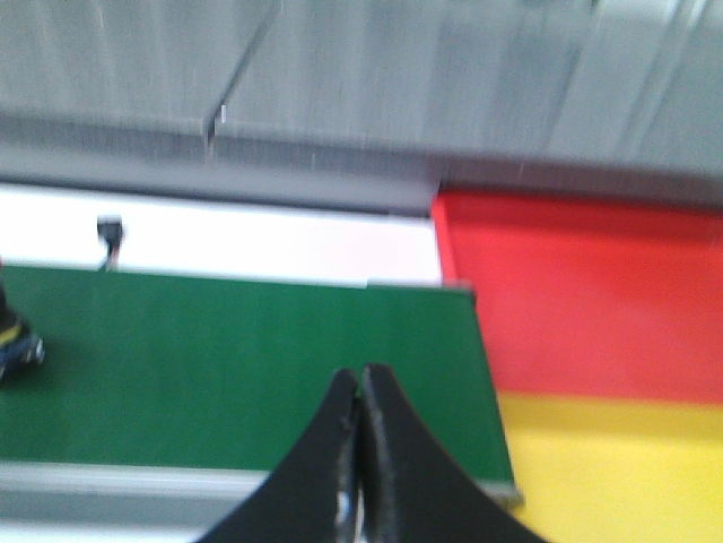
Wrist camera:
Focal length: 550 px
### By how much should the gripper move forward to bring its tips level with the green conveyor belt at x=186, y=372 (centimetres)?
~18.0 centimetres

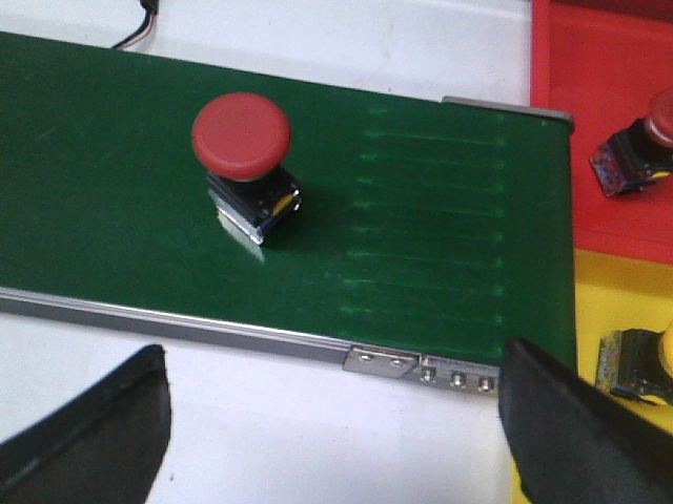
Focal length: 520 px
### By how much should the gripper move forward to bring its tips level with the green conveyor belt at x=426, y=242 (centimetres)?
~15.6 centimetres

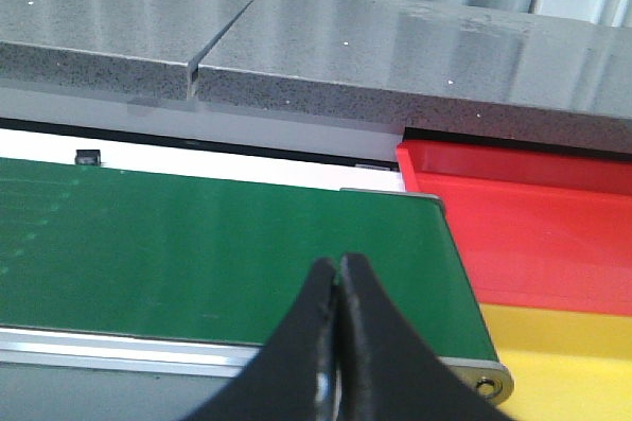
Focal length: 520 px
### By how much should the gripper move forward to bring its tips level with the red tray at x=559, y=232 (centimetres)?
~34.0 centimetres

